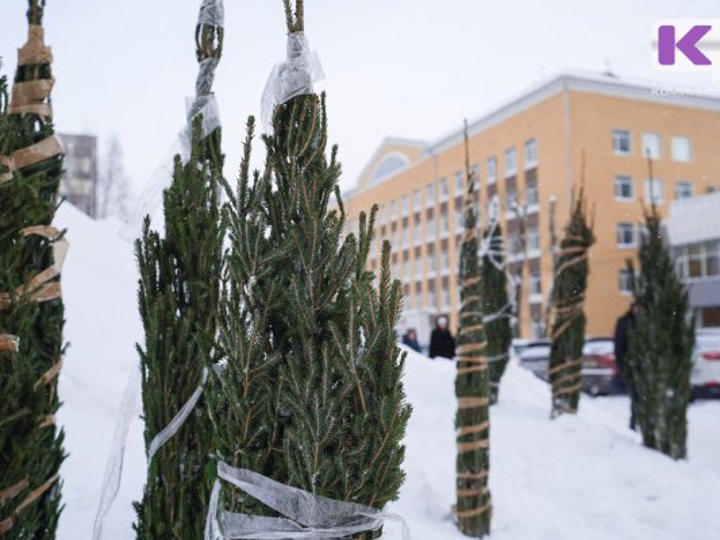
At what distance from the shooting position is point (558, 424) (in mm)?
8005

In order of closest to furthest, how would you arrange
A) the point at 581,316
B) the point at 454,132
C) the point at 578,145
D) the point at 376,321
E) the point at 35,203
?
the point at 376,321 < the point at 35,203 < the point at 581,316 < the point at 578,145 < the point at 454,132

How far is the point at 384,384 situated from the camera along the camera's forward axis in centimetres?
225

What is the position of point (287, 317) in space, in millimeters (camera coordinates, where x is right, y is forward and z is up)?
(-261, 2366, -171)

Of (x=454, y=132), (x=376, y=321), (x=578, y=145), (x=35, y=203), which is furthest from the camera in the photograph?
(x=454, y=132)

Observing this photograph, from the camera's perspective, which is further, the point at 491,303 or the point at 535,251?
the point at 535,251

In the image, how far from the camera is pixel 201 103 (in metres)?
3.90

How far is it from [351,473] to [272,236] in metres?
0.88

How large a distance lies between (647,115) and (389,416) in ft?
135

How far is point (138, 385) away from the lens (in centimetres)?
379

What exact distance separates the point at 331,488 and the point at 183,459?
1.26 m

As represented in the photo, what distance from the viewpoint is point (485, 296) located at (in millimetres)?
10792

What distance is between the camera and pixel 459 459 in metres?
5.41

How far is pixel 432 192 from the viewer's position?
1877 inches

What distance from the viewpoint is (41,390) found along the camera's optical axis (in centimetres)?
310

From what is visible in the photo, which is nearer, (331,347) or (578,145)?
(331,347)

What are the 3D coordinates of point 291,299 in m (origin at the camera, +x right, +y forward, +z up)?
(-0.24, 2.30, -0.10)

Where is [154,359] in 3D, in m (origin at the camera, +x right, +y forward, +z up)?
(-1.00, 3.23, -0.44)

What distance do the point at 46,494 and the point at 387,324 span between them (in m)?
2.12

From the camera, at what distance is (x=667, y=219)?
3452 cm

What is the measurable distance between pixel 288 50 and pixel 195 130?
1.13m

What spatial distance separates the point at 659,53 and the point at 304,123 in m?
4.61

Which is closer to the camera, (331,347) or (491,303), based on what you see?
(331,347)
